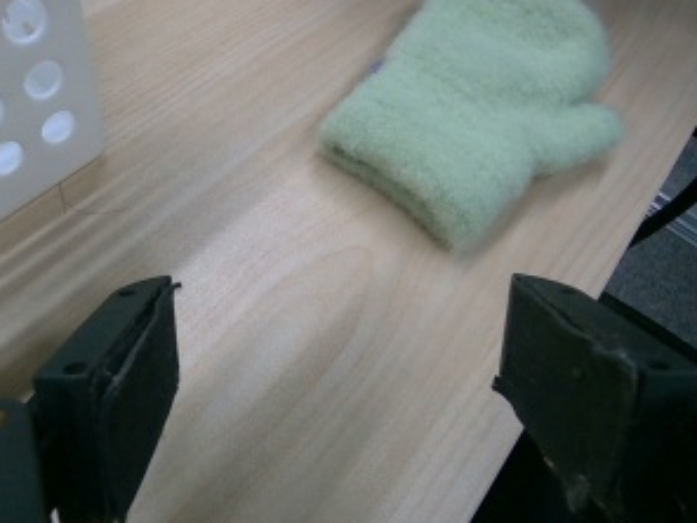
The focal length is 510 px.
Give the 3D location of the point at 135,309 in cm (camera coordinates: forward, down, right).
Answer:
(7.9, 0.8, -3.4)

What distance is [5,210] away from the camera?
12.5 centimetres

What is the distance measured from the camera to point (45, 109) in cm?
11.3

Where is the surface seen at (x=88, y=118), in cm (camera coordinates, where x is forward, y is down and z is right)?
(12.7, -3.7, -6.8)

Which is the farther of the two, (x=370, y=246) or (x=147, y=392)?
(x=370, y=246)

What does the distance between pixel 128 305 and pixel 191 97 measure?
0.10 m

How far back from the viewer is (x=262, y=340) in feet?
0.43

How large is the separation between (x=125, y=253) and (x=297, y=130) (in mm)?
69

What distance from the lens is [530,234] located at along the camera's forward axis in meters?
0.17

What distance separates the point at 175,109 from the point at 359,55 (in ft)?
0.24

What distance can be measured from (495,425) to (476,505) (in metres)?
0.02

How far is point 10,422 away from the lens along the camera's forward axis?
5.9 centimetres

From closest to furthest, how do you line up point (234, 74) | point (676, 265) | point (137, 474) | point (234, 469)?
point (137, 474), point (234, 469), point (234, 74), point (676, 265)

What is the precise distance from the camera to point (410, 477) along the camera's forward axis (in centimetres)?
12.4

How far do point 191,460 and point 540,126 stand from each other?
0.462 feet

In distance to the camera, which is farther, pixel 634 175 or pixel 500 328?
pixel 634 175

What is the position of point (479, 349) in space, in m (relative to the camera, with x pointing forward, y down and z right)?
(0.146, 0.025, 0.036)

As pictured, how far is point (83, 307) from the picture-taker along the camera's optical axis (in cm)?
12.3

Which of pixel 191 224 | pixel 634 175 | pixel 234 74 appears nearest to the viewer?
pixel 191 224

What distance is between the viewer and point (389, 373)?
5.35 inches

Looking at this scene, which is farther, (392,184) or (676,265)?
(676,265)

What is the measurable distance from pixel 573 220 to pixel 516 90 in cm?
4.7

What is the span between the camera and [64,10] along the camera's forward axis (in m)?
0.10
